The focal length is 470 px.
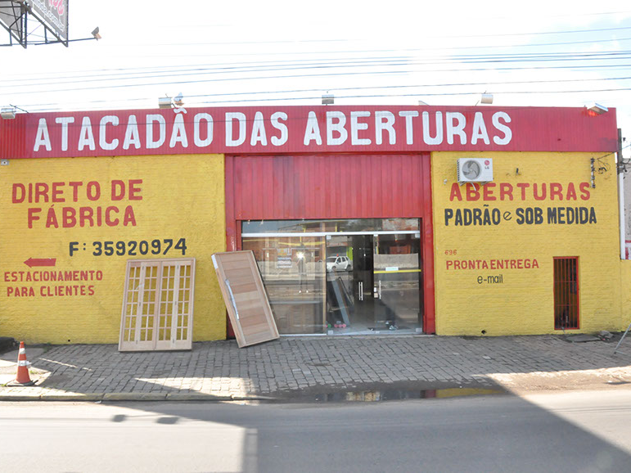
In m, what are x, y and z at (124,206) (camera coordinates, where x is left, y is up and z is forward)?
(4.48, 0.70, 11.00)

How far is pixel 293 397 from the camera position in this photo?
23.5 feet

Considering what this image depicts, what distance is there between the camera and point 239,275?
10.6 meters

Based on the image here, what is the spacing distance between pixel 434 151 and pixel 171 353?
756cm

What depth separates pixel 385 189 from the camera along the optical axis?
37.2ft

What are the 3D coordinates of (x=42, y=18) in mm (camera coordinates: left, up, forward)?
(6403, 5109, 10954)

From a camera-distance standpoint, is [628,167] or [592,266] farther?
[628,167]

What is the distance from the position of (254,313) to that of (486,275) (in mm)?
5586

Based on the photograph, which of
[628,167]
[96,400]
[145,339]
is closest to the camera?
[96,400]

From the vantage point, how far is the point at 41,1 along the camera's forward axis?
1091 cm

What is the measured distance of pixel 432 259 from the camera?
1136cm

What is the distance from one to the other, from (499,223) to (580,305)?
2.82 metres

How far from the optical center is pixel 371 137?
1120cm

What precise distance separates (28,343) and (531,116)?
42.7 ft

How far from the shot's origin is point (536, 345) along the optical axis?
10375 mm

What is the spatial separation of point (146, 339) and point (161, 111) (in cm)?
523

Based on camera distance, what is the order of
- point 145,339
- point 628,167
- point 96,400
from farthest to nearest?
point 628,167
point 145,339
point 96,400

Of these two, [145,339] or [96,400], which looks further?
[145,339]

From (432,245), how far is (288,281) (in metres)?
3.58

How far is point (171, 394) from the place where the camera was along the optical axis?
722 centimetres

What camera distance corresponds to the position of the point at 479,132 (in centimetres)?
1142

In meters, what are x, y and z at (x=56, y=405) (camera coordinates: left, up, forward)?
(3.86, -2.51, 6.96)

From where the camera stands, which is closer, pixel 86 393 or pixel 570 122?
pixel 86 393
